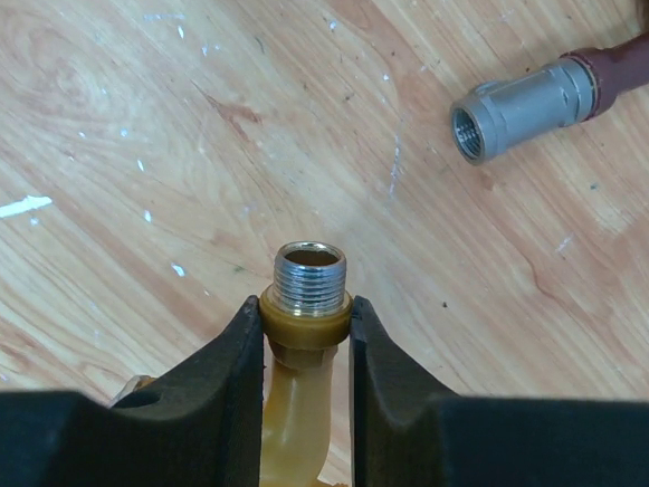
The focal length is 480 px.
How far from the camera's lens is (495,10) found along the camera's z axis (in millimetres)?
195

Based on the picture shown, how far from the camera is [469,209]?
216 millimetres

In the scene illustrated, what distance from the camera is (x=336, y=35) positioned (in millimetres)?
192

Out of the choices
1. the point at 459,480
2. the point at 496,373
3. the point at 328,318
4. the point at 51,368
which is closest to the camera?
the point at 459,480

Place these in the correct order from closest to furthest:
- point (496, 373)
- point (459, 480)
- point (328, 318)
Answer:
1. point (459, 480)
2. point (328, 318)
3. point (496, 373)

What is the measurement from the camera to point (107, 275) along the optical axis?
208 millimetres

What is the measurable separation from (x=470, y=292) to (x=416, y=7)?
0.13 m

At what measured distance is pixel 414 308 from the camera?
0.741 feet

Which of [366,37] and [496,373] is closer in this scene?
[366,37]

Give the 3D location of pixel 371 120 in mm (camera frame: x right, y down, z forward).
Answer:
(20, -52, 202)

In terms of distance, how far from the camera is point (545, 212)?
220 mm

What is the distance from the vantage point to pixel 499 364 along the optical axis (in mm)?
238

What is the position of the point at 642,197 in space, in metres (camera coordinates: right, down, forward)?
(0.150, -0.022, 0.223)

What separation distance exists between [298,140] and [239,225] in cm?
4.4

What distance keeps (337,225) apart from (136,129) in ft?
0.30

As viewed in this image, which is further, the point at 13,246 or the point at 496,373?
the point at 496,373

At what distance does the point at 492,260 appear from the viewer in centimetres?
22.3

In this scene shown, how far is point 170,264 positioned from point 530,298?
169 mm

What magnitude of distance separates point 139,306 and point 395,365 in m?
0.15

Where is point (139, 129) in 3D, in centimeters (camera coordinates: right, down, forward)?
(-7.4, -4.6, 19.4)

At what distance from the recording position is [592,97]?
175 mm

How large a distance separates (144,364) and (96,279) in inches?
1.75

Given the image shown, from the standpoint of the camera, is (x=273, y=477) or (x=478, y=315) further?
(x=478, y=315)
